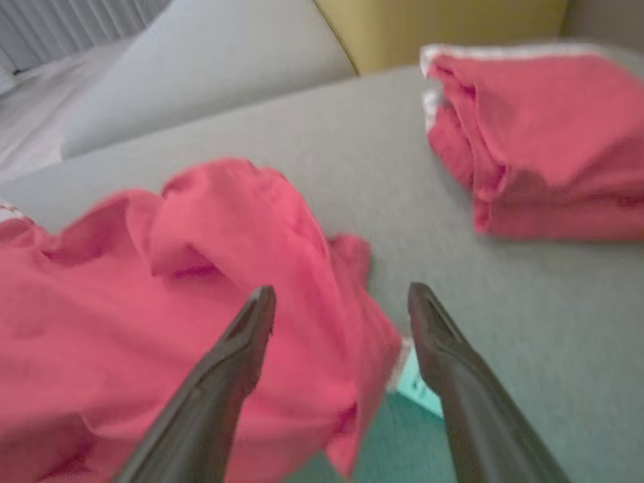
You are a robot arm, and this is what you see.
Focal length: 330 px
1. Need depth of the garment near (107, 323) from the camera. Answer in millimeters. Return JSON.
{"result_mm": 155}
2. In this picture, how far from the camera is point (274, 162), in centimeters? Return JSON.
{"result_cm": 28.7}
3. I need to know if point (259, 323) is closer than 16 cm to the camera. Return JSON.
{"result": true}
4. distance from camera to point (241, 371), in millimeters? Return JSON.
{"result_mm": 80}
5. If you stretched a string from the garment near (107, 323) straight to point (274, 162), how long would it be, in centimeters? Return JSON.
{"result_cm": 17.9}
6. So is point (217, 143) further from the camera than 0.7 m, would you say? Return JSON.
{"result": false}
